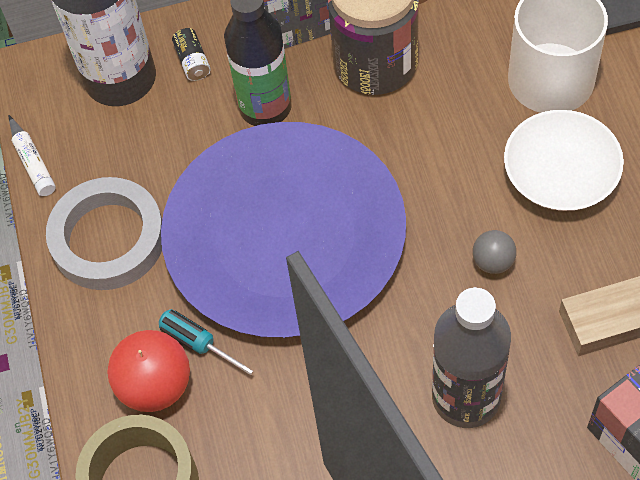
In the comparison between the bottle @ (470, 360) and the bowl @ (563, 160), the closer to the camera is the bottle.
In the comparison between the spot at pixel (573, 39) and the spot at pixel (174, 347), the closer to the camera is the spot at pixel (174, 347).
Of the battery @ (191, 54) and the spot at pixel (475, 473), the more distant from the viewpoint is the battery @ (191, 54).
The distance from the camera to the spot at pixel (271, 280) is 1.2 metres.
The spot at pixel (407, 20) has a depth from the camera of 1.2 metres.
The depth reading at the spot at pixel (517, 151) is 1.3 metres.
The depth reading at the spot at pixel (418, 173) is 1.3 metres.
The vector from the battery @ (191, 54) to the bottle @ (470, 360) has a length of 0.5 metres.
